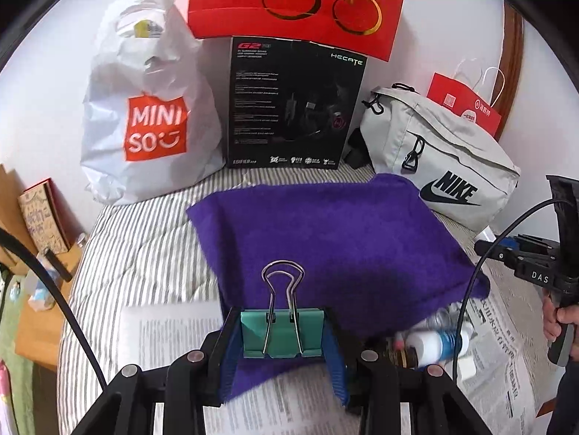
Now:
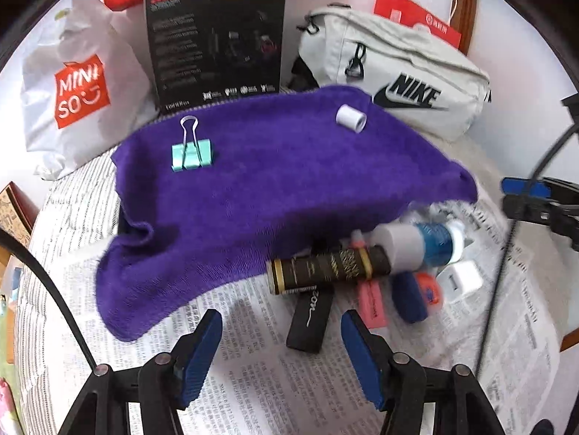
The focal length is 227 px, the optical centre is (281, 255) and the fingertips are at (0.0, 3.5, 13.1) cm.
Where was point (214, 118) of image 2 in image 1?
[289, 196]
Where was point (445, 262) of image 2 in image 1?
[453, 356]
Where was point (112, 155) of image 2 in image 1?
[187, 211]
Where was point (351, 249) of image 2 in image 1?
[395, 350]
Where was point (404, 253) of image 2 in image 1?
[428, 353]
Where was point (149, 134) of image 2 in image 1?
[227, 202]
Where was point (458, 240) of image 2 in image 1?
[466, 342]
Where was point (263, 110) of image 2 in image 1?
[332, 195]
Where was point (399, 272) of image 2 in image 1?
[422, 366]
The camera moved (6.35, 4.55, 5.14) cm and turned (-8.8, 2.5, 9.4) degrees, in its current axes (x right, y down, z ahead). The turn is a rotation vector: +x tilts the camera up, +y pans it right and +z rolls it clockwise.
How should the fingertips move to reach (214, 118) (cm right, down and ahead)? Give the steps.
Match in image 1: (289, 196)
Lens distortion: too large to triangulate
Depth ≈ 23.2 cm
Right of the camera ≈ -8.3 cm
Down from the camera ≈ -16.7 cm
Offset = (right, down, depth) - fingertips = (-8.3, -16.7, 23.2) - (0.0, 3.5, 13.1) = (-8.3, -20.2, 10.1) cm
Would closing now pinch that exact spot? no
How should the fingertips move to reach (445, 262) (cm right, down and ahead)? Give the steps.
Match in image 1: (453, 356)
Lens distortion: too large to triangulate
Depth ≈ 14.4 cm
Right of the camera ≈ 12.8 cm
Down from the camera ≈ 0.5 cm
Offset = (right, down, depth) - fingertips = (12.8, 0.5, 14.4) - (0.0, 3.5, 13.1) = (12.8, -3.0, 1.3) cm
Would closing now pinch that exact spot? no
